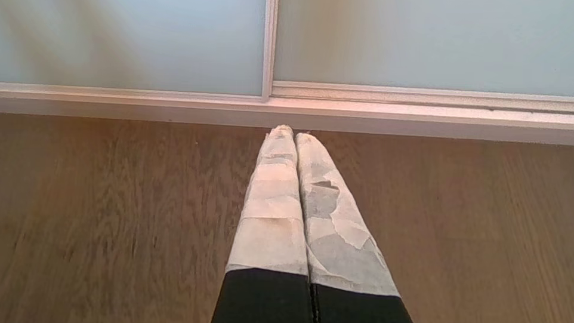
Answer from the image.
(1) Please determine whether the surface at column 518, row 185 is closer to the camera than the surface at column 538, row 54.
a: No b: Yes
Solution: a
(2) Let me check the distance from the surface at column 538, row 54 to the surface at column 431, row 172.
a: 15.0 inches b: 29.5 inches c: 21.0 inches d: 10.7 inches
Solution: d
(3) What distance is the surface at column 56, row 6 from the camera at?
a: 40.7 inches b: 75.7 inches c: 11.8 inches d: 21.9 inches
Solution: d
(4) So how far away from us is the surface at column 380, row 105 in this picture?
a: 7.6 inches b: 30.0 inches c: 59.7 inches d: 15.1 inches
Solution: b
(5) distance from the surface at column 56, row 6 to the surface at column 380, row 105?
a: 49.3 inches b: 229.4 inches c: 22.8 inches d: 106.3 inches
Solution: c
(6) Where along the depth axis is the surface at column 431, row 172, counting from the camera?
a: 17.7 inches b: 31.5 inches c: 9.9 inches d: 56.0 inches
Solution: b
